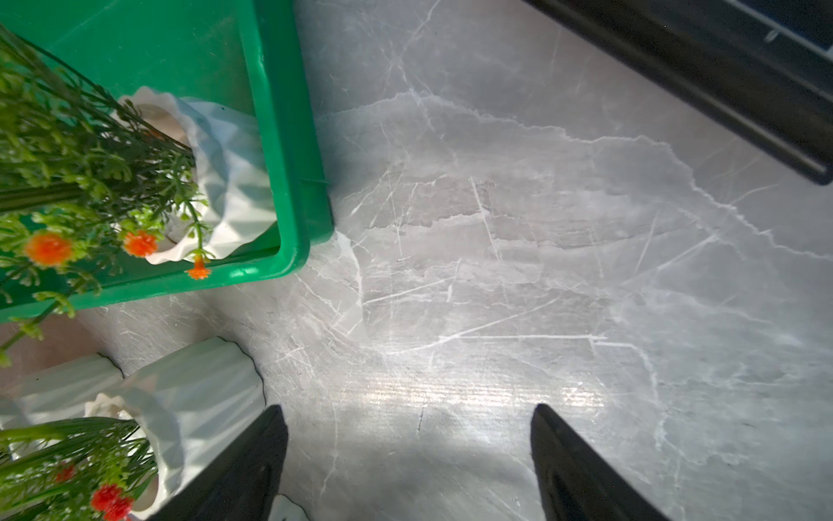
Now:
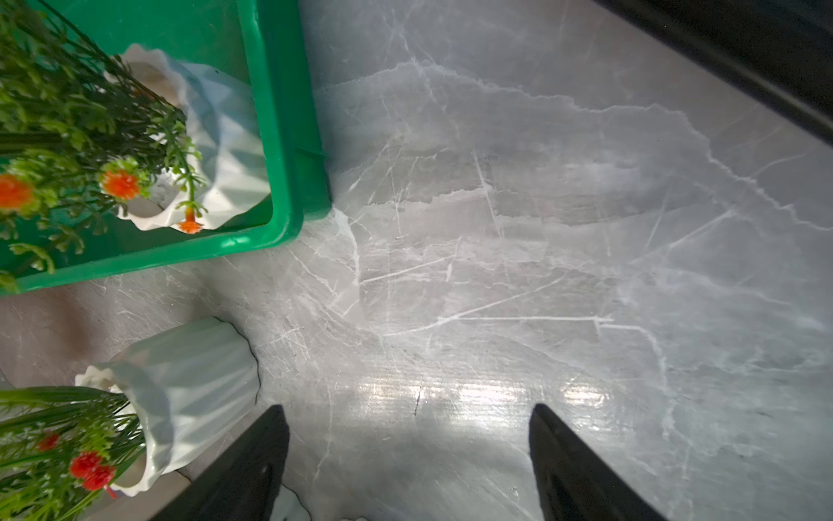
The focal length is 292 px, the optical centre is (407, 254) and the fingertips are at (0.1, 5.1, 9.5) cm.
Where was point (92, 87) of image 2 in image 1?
[107, 135]
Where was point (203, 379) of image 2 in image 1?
[211, 401]
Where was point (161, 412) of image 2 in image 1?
[172, 436]
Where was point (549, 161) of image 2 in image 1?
[543, 188]
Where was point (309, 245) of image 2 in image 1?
[312, 266]
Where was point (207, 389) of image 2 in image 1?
[215, 411]
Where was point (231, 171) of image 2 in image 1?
[239, 205]
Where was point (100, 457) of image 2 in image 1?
[119, 489]
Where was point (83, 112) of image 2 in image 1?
[99, 161]
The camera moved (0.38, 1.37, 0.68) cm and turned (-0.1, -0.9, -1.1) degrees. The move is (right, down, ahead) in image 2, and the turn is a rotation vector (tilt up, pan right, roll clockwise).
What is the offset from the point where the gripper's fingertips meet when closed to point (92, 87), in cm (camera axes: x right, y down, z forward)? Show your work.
Same point in image 1: (107, 135)
Lens distortion: small
Corrected for the turn = (107, 135) rotated by (0.1, 0.9, 1.1) degrees = (118, 131)
Disparity in y = 131 − 87 = 44 px
Pixels from centre = 131 − 254 = -123 px
Depth = (focal length × move down − pixels from centre × move ahead) / disparity = (292 × 1.37 − (-123) × 0.68) / 44 = (400.04 − (-83.64)) / 44 = 483.68 / 44 = 11.0 cm
Right of the camera ≈ -11.9 cm
Down from the camera ≈ -5.9 cm
From the fingertips = (right, down, depth) − fingertips = (-11.9, -5.9, 11.0) − (0.1, 5.1, 9.5) = (-12.0, -11.0, 1.5) cm
Between the fingers? no
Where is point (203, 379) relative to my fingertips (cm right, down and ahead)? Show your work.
Same point in image 1: (211, 401)
Lens distortion: small, but non-square pixels can throw off triangulation
Estimated depth ≈ 20.9 cm
Right of the camera ≈ -14.6 cm
Down from the camera ≈ 8.3 cm
From the fingertips = (right, down, depth) − fingertips = (-14.6, 8.3, 20.9) − (0.1, 5.1, 9.5) = (-14.7, 3.2, 11.4) cm
Between the fingers? no
